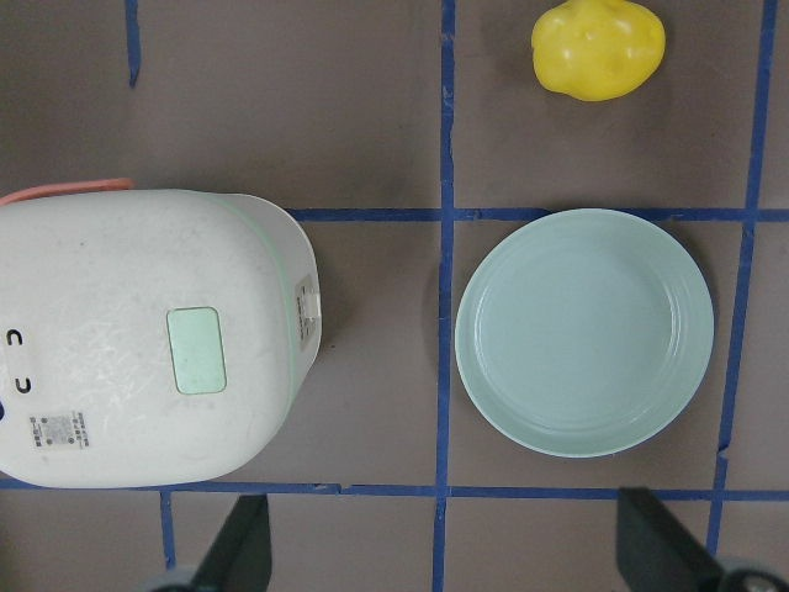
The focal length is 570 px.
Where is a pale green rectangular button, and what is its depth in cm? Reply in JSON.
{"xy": [195, 338], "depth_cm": 29.1}
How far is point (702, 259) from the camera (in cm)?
46.0
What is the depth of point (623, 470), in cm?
49.5
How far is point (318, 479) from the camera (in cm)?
50.6
